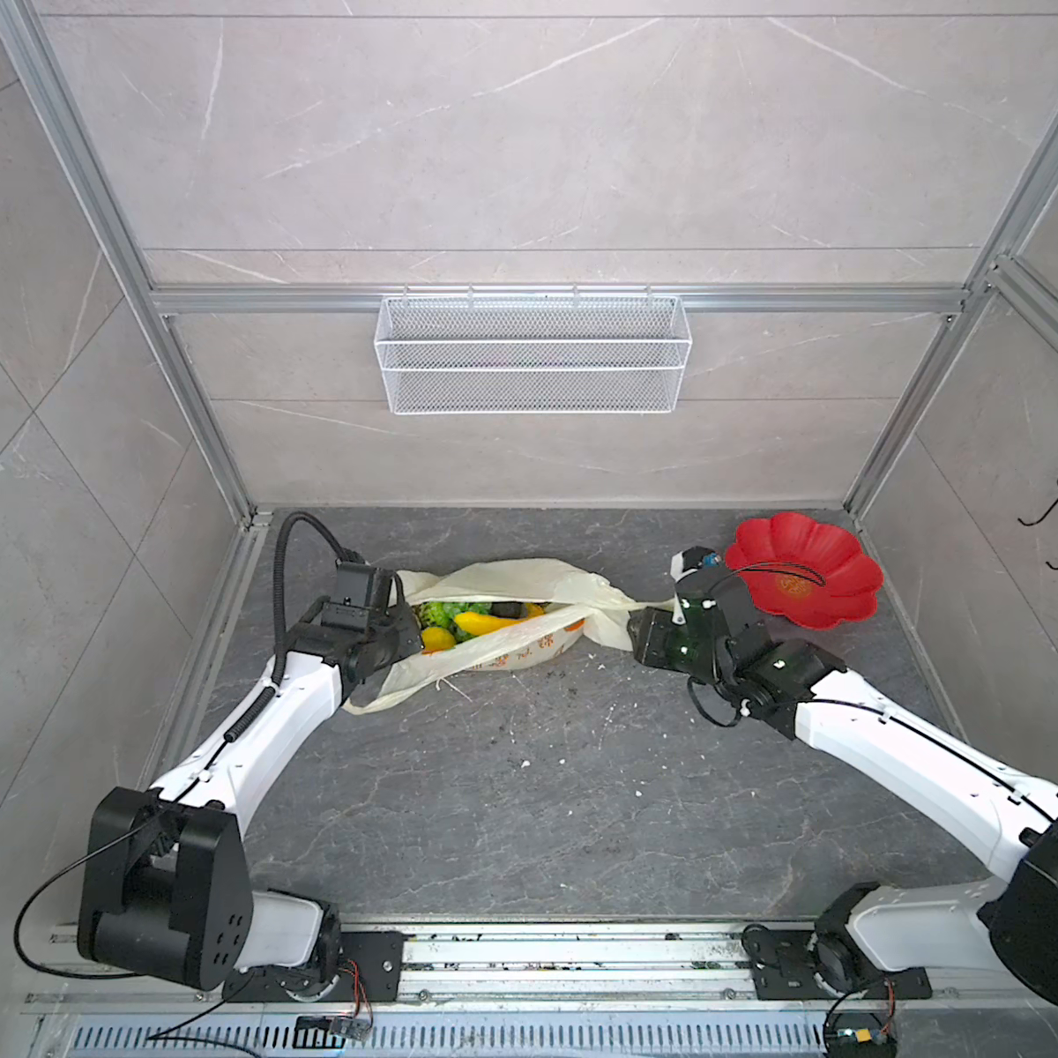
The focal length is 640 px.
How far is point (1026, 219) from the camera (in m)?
0.845
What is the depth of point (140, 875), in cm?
45.7
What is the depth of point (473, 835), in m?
0.850
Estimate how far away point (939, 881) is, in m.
0.817
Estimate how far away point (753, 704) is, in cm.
58.1
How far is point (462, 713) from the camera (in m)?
0.957
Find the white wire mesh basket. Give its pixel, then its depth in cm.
(429, 364), 95.5 cm
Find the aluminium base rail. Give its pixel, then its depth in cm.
(682, 991), 74.2 cm
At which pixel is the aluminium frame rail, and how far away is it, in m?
(71, 133), 0.766 m
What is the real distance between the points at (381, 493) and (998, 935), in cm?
107.8
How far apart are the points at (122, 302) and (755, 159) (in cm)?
87.3
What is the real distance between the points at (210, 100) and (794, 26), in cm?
67.3
